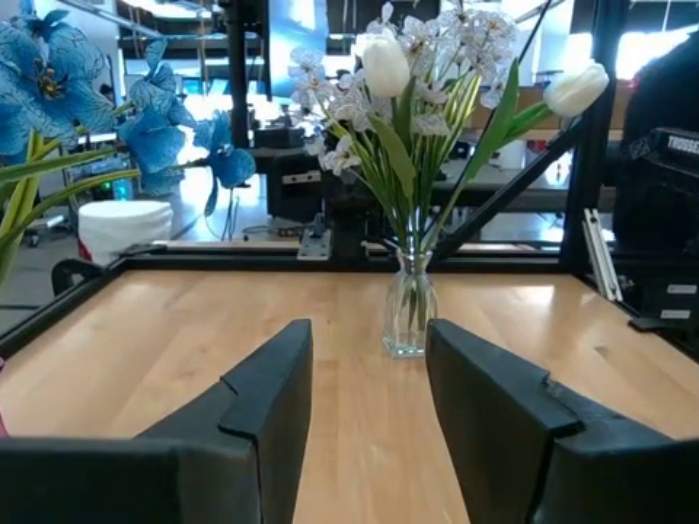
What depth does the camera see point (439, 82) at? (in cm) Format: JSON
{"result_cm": 39.3}
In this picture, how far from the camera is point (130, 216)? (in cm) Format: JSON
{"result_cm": 230.5}
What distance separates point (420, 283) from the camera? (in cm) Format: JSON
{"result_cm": 49.7}
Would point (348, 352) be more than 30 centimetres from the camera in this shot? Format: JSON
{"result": true}
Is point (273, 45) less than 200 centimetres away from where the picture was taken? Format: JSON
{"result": true}
